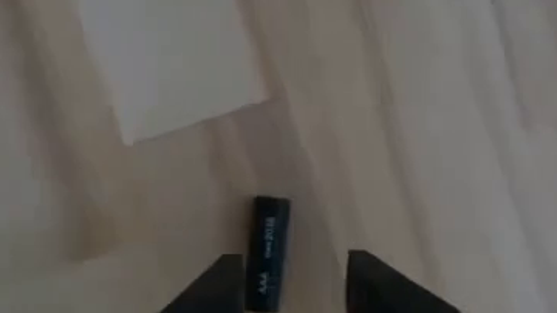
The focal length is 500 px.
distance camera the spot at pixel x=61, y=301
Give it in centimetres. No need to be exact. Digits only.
12

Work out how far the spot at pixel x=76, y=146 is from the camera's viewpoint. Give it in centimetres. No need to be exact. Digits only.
13

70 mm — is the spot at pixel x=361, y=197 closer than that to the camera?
No.

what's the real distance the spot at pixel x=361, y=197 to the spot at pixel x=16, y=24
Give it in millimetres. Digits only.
103

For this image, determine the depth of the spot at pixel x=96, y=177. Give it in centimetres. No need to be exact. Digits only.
13

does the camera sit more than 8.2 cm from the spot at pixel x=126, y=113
Yes.

